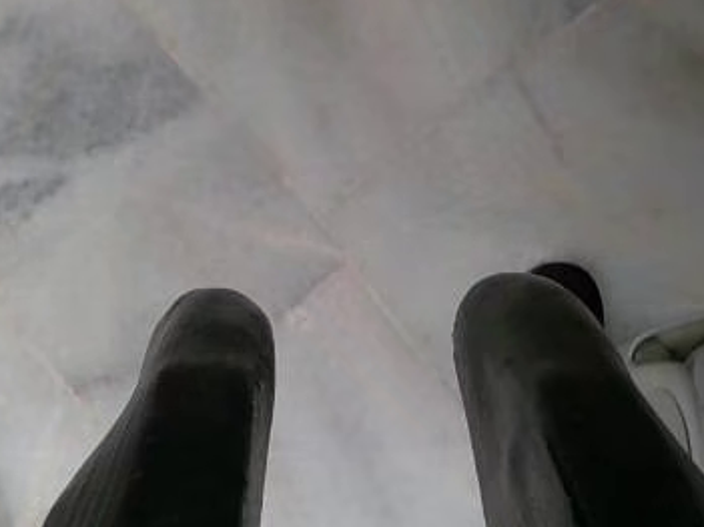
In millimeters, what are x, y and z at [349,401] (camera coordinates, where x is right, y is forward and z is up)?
(-2, 652, -110)

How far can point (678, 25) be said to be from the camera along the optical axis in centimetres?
63.2

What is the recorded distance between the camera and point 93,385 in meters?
0.667

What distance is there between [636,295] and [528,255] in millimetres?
87

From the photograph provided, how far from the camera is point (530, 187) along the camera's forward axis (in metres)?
0.641

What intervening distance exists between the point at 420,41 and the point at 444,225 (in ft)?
0.480

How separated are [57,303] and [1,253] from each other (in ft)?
0.212

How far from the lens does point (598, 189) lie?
63.8cm

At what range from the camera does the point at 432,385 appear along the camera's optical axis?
2.125 ft

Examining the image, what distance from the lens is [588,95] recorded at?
2.090ft

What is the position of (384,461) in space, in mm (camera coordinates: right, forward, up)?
(25, 651, -158)

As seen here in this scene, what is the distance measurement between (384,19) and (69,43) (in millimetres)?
259

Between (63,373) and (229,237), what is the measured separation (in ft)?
0.596

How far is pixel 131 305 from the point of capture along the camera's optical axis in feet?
2.175

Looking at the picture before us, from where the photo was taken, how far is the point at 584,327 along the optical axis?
87mm

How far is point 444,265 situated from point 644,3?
0.825ft

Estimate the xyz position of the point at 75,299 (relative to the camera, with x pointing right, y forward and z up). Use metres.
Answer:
(-0.230, 0.666, -0.030)

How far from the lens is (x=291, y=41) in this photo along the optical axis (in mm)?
652
